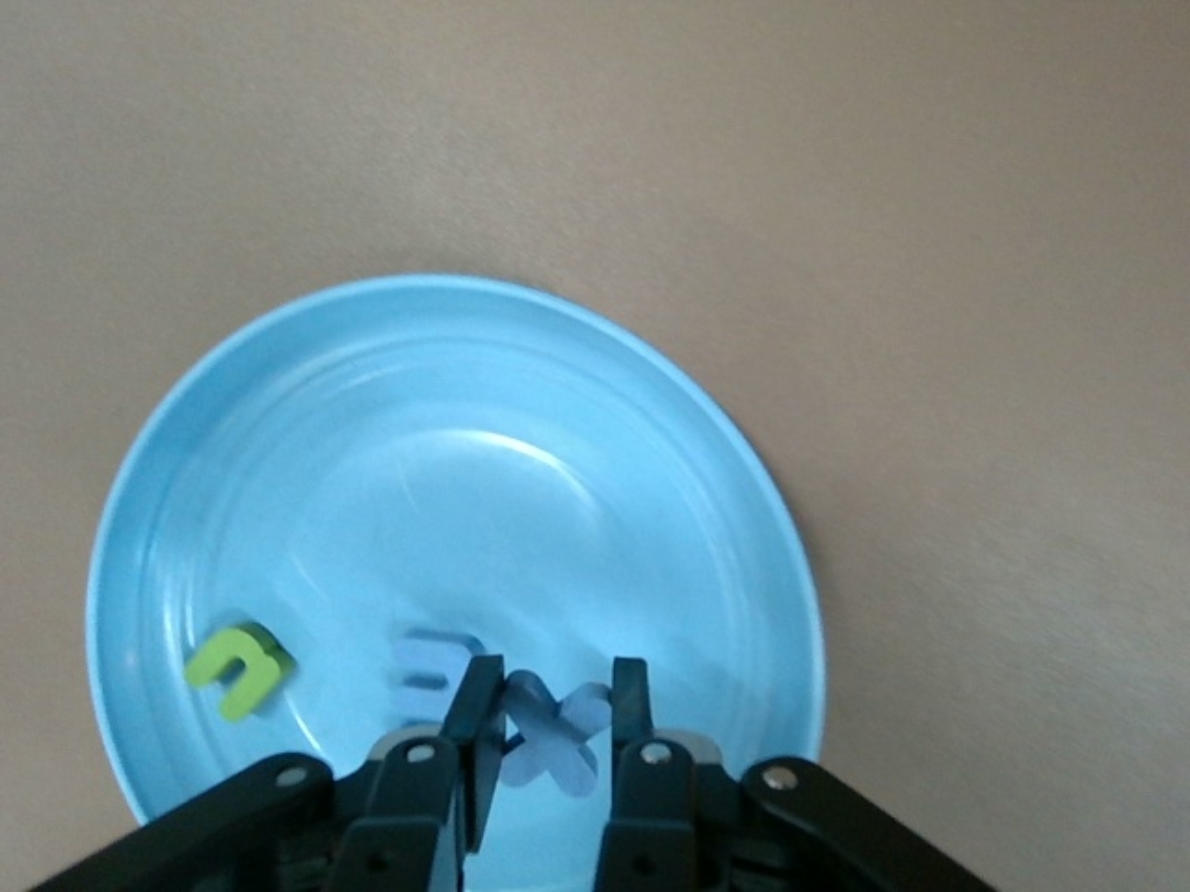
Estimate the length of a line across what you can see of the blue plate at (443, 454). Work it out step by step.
Physical size ~ 18.5 cm
Edges: (93, 563), (782, 505)
Size in the image = sqrt((782 - 93)**2 + (563 - 505)**2) = 691 px
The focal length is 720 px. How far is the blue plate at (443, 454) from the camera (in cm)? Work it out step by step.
Depth = focal length * physical size / size in the image = 720 * 18.5 / 691 = 19.3 cm
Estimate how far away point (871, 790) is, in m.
0.197
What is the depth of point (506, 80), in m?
0.197
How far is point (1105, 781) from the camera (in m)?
0.189
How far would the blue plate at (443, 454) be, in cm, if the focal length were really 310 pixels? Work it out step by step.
Depth = focal length * physical size / size in the image = 310 * 18.5 / 691 = 8.3 cm
